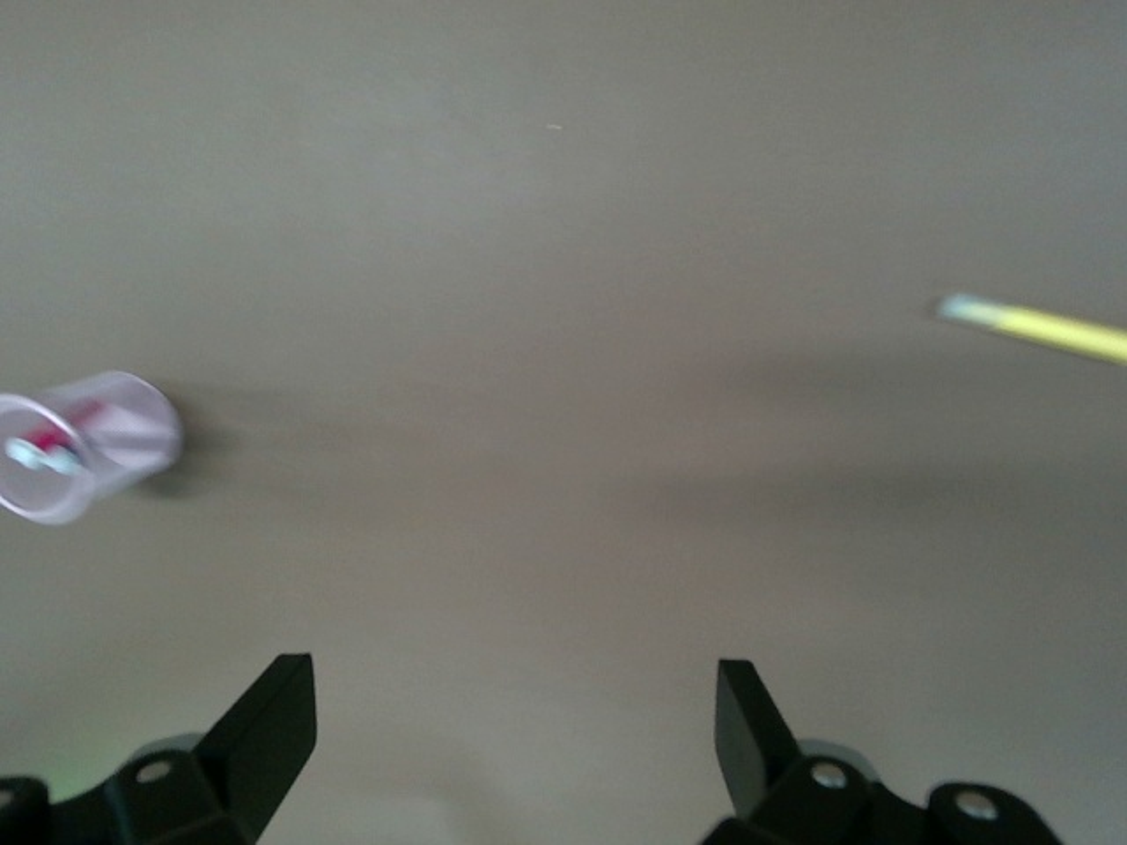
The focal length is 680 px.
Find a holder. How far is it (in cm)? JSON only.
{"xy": [88, 446], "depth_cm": 47.4}
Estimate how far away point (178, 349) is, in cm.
53.7
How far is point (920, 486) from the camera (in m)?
0.490
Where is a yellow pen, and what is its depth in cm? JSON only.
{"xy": [1041, 326], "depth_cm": 44.6}
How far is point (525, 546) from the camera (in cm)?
54.5
